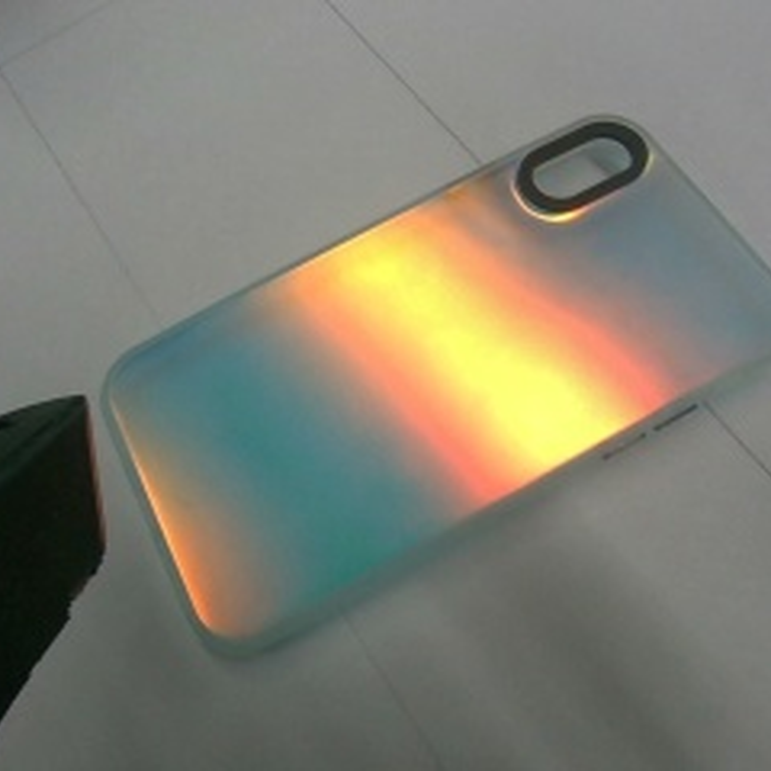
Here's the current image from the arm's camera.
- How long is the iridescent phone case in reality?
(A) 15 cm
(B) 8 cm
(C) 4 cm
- (A) 15 cm
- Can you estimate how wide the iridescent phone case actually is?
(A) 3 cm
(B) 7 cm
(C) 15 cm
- (B) 7 cm
